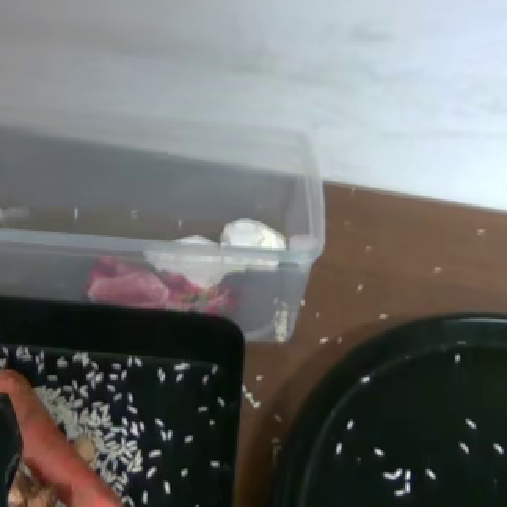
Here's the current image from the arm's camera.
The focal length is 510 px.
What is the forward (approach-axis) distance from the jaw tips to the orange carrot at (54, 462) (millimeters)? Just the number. 122
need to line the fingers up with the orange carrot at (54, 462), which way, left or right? left
